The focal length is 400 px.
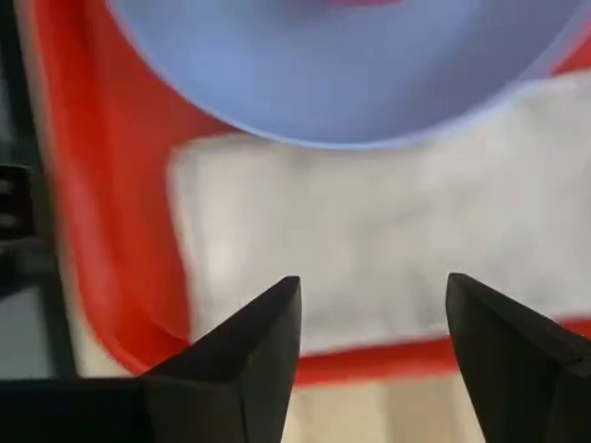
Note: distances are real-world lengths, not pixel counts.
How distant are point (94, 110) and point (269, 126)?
0.113 metres

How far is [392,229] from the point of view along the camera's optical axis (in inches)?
8.14

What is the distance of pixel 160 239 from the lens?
0.780 feet

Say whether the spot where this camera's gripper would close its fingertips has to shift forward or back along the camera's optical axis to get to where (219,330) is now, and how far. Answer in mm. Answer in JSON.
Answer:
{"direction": "back", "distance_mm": 32}

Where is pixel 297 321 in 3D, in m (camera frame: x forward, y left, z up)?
(0.095, -0.001, -0.024)

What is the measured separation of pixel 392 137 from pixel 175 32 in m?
0.118

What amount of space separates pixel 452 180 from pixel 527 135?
0.042m

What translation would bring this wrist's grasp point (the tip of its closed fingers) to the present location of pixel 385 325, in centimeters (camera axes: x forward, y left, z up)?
(9.7, -2.6, -3.6)

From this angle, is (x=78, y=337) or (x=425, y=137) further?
(x=78, y=337)

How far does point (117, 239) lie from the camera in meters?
0.239

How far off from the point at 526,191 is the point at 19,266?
0.959 ft

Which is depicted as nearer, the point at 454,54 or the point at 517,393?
the point at 517,393

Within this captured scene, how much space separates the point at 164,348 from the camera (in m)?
0.232

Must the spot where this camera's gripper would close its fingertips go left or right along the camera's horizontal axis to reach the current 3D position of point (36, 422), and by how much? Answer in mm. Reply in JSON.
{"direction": "left", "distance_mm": 45}

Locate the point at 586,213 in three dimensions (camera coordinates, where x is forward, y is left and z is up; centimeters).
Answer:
(18.4, -14.5, 0.4)

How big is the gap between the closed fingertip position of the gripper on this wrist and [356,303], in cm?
10.5

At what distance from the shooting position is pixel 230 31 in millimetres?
211

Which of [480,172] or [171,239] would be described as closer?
[480,172]

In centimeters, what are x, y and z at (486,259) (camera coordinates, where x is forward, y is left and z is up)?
(19.7, -9.9, -1.9)

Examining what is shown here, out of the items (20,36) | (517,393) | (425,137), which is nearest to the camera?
(517,393)

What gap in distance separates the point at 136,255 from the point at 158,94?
93 millimetres

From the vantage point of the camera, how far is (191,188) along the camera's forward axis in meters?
0.212

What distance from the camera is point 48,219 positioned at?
9.58 inches

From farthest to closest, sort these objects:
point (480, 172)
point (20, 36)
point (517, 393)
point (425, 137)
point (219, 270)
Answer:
point (20, 36) → point (219, 270) → point (480, 172) → point (425, 137) → point (517, 393)

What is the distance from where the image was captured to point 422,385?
0.709ft

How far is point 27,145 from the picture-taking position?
24.5 centimetres

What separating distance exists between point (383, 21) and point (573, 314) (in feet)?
0.588
